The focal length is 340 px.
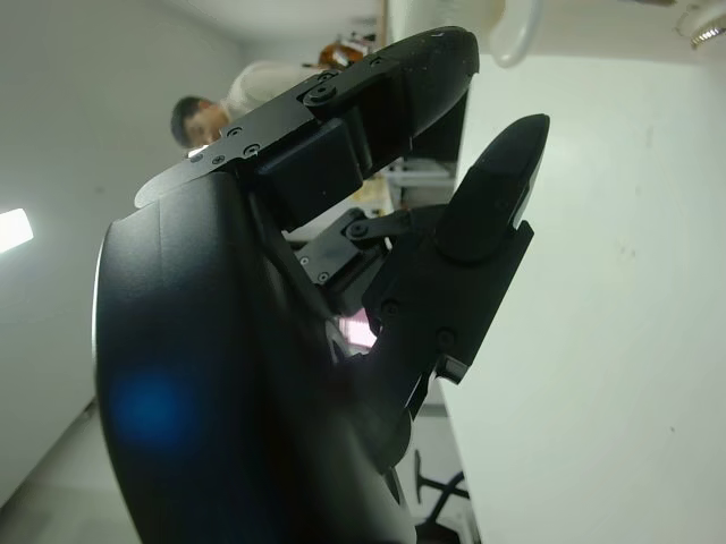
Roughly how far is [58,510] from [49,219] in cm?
183.2

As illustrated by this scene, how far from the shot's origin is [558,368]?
1.010 ft

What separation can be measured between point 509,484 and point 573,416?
19.6 cm

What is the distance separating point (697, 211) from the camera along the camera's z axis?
0.176 m

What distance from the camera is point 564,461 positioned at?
29.9cm

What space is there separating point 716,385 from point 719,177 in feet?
0.345

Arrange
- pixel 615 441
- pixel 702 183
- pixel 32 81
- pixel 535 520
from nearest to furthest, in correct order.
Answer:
pixel 702 183, pixel 615 441, pixel 535 520, pixel 32 81

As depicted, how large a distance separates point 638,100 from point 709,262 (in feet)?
0.373

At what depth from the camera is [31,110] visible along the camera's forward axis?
1766 mm

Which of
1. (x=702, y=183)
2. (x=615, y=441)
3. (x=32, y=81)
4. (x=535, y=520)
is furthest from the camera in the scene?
(x=32, y=81)

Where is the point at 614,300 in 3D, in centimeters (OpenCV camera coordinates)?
(18.5, 2.7, 23.9)

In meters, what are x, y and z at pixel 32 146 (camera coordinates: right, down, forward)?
(-1.754, -0.636, 1.796)

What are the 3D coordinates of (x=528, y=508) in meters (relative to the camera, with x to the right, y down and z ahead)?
(0.191, 0.270, 0.367)

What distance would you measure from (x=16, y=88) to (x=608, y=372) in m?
2.604

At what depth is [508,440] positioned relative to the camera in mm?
419

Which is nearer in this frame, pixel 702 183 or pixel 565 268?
pixel 702 183

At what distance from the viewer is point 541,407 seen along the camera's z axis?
337 mm

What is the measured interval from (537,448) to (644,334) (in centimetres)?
19.9

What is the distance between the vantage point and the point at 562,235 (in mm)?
303

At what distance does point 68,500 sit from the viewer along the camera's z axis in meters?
2.106

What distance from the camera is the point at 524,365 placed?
0.375 metres

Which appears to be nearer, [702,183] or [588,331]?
[702,183]

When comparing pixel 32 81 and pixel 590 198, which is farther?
pixel 32 81
